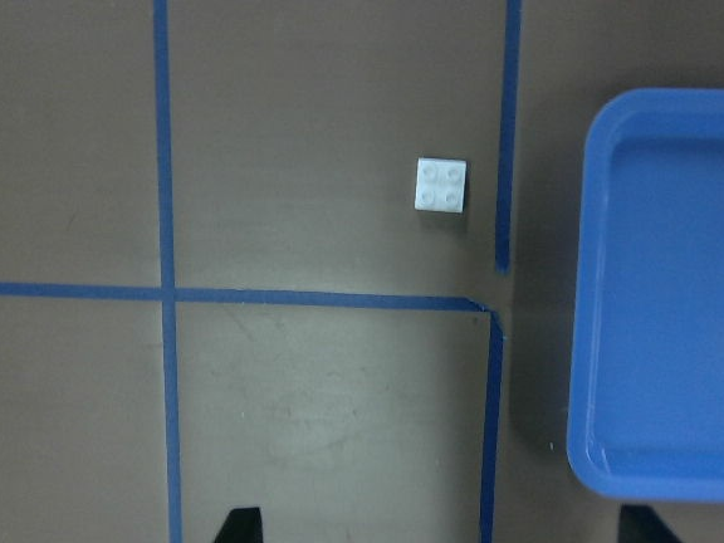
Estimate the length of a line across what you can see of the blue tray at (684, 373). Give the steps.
True size ≈ 27.1 cm
Opposite edges: (682, 91), (682, 499)
Apparent size = 499 - 91 = 408 px
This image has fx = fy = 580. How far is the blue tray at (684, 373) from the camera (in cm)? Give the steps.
Distance = focal length * true size / apparent size = 580 * 27.1 / 408 = 38.5 cm
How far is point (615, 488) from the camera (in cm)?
40.4
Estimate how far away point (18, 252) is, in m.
0.428
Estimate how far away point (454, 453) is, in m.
0.437
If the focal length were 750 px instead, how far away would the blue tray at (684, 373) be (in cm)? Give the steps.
Distance = focal length * true size / apparent size = 750 * 27.1 / 408 = 49.8 cm
